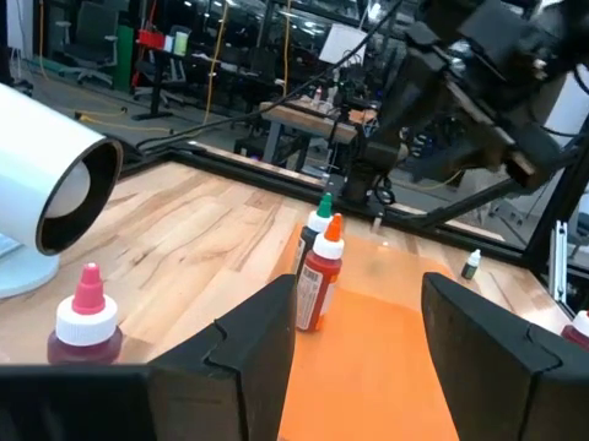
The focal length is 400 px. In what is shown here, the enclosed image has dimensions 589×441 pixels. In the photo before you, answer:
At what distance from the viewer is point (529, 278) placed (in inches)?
26.96

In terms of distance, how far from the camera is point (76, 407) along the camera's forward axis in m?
0.037

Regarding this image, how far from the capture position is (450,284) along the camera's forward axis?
92 millimetres

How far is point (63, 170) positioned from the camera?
0.298 meters

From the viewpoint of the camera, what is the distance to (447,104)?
36.7 centimetres

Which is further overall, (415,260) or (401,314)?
(415,260)

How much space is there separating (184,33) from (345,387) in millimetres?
4209

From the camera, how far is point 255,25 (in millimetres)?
3841

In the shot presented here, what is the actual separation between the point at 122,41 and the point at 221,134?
4.410 feet

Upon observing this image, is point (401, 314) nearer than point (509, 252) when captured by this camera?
Yes

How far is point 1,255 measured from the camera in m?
0.371

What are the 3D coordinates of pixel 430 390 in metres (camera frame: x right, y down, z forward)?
(0.126, 0.158, 0.357)

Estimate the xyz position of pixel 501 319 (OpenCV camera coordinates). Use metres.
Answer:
(0.040, 0.019, 0.072)

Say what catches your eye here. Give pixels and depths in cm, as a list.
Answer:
- pink-capped bottle [85, 325]: 20.7 cm

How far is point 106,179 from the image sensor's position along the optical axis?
1.241 ft

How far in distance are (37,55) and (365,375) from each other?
4.615 metres

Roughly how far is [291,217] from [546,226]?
1.553 feet
